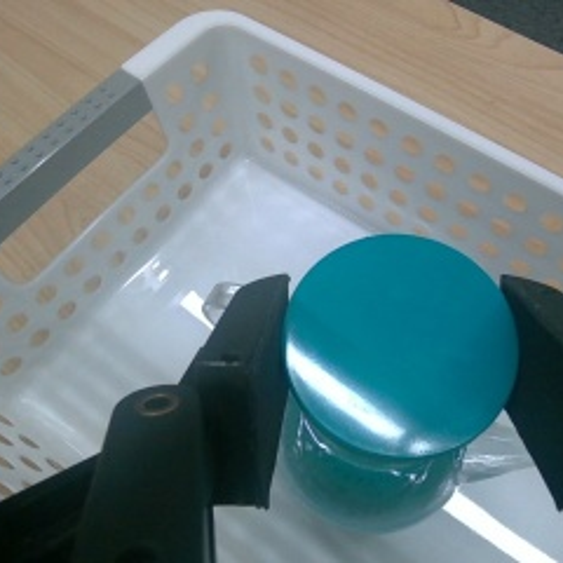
(1) If I drag the grey strip located at (26, 181) straight away from the teal lid located at (399, 324), which way does it move in the image, left or right?
Solution: Left
(2) In a horizontally flipped copy of this photo, which side would the teal lid located at (399, 324) be on compared with the grey strip located at (26, 181), right or left?
Solution: Left
(3) Zoomed in at the top of this image and scrolling down, which of the grey strip located at (26, 181) or the teal lid located at (399, 324) comes into view first?
Solution: The grey strip
